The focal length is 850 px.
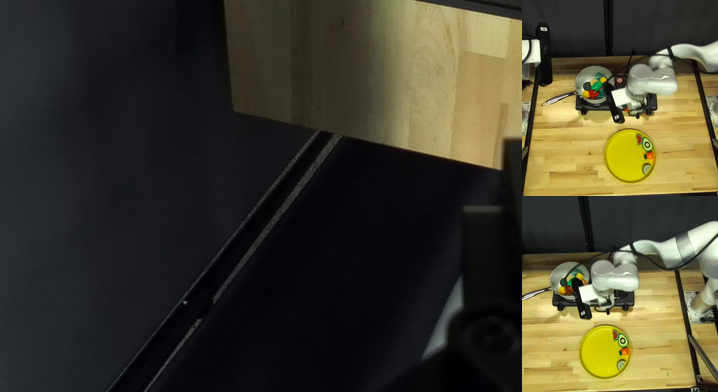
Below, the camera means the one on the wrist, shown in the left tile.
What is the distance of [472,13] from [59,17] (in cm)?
28.9

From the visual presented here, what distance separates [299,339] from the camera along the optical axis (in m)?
0.889

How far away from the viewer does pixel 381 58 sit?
2.079 ft

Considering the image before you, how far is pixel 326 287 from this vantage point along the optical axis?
3.083ft

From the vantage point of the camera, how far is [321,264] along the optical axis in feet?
3.179

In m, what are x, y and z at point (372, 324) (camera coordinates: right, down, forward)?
(0.118, 0.136, 0.895)

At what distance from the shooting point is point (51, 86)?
2.092 ft

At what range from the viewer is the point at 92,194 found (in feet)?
2.335

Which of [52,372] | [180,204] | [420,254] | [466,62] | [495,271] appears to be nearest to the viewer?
[495,271]

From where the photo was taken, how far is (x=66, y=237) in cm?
69.6

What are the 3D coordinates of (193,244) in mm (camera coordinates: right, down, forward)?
(-65, 49, 892)

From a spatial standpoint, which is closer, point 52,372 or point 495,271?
point 495,271

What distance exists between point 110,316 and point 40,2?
0.957ft

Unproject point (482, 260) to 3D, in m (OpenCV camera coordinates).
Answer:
(0.032, 0.009, 0.119)

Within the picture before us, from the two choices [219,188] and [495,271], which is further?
[219,188]

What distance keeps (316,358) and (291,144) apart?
0.990ft

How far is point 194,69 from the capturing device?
80.9 centimetres

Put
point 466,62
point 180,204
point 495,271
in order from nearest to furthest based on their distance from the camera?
point 495,271 → point 466,62 → point 180,204

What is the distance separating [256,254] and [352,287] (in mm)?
120

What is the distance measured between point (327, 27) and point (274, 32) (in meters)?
0.047

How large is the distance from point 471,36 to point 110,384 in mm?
456

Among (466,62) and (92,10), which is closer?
(466,62)

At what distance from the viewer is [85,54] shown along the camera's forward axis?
664 mm
